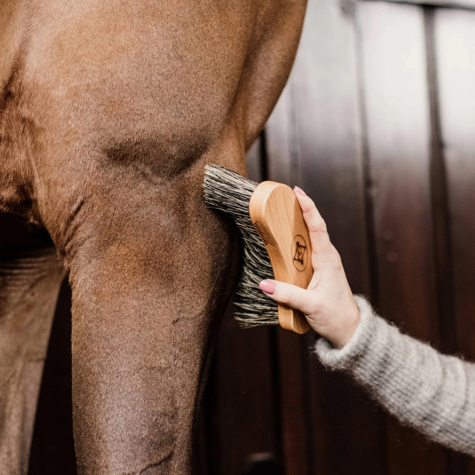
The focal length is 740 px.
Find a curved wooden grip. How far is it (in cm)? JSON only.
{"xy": [283, 242], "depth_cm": 76.8}
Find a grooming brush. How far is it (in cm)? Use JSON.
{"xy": [264, 243], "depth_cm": 77.1}
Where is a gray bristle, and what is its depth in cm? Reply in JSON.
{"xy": [254, 249], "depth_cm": 81.1}
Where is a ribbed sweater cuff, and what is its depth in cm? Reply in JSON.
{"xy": [354, 342], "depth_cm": 84.7}
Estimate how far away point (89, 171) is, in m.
0.701
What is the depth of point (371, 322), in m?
0.867
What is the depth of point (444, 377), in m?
0.941
